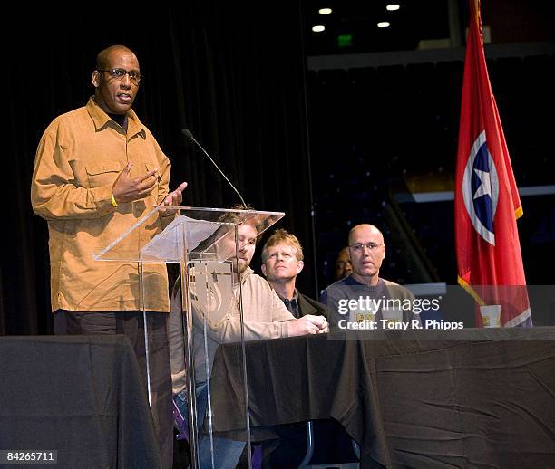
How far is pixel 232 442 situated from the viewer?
3720 mm

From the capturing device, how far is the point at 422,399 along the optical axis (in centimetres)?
448

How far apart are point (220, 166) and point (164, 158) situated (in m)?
3.06

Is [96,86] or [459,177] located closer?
[96,86]

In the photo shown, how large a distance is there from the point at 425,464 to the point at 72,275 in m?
1.26

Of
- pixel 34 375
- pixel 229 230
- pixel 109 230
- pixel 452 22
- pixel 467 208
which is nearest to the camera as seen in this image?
pixel 34 375

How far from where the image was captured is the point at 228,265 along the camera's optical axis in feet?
12.8

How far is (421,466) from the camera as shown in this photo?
175 inches

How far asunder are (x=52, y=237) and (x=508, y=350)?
1.55m

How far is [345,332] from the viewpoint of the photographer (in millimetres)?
4451

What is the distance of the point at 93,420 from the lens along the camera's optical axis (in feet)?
10.4

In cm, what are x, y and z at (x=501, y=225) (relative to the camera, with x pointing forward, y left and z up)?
(745, -107, 4)

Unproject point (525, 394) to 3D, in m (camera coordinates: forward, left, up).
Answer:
(4.52, -0.72, -0.46)

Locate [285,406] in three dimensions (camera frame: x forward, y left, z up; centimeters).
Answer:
(444, -2, -49)

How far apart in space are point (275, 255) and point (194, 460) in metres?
3.12

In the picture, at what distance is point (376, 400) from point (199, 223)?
3.28 ft

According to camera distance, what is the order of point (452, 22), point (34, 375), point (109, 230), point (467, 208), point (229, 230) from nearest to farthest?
1. point (34, 375)
2. point (229, 230)
3. point (109, 230)
4. point (467, 208)
5. point (452, 22)

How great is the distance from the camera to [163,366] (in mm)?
4082

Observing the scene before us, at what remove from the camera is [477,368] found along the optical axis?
14.8 ft

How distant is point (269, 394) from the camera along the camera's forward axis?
176 inches

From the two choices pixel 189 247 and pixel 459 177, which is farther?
pixel 459 177

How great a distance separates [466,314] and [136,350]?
1036 mm

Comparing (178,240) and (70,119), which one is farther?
(70,119)
